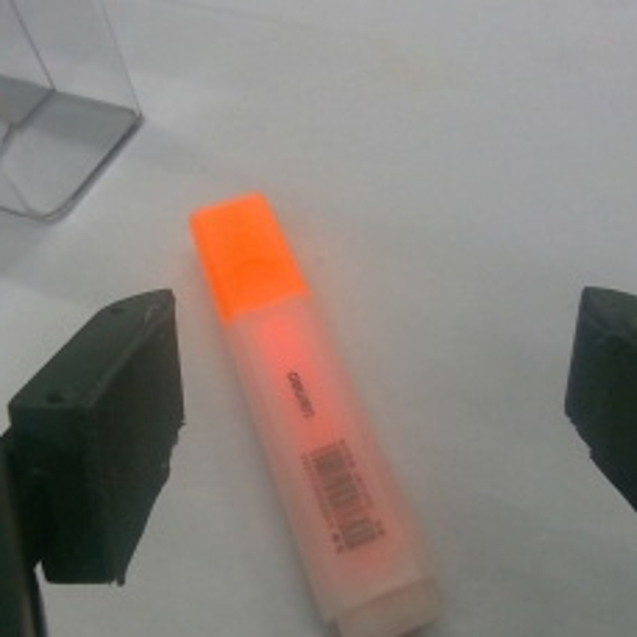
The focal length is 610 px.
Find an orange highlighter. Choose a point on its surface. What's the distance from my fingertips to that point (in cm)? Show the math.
Where the fingertips would meet: pixel (380, 368), depth: about 11.2 cm
Orange highlighter: pixel (357, 532), depth: about 12.4 cm
Ahead = object depth - fingertip depth = 12.4 - 11.2 = 1.2 cm
Right of the fingertips: about -0.4 cm
Down from the fingertips: about 3.5 cm
Total distance = sqrt(ahead^2 + right^2 + down^2) = sqrt(1.2^2 + (-0.4)^2 + 3.5^2) = 3.7 cm
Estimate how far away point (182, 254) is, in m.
0.19
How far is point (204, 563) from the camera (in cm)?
13.7
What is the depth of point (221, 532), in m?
0.14
